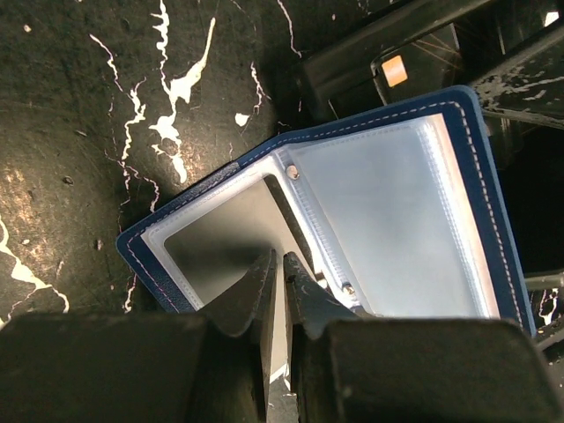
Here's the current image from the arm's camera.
Give an estimate of the distance between the surface at [134, 354] and the surface at [14, 152]. I need it in inches. Digits only.
4.6
Give an estimate of the distance between the surface at [91, 219] and the surface at [260, 206]. I need it in inches. Digits only.
2.6
Give an estimate of the distance between the surface at [81, 137] and the surface at [87, 57]. I need it in inches. Digits only.
1.1
